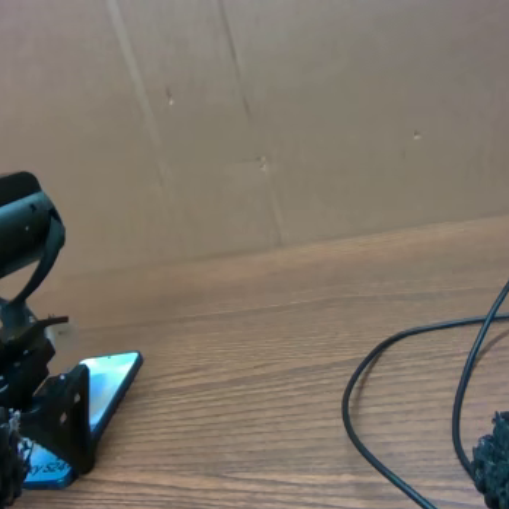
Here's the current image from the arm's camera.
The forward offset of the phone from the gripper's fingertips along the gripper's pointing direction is 306 millimetres.
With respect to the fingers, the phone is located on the left.
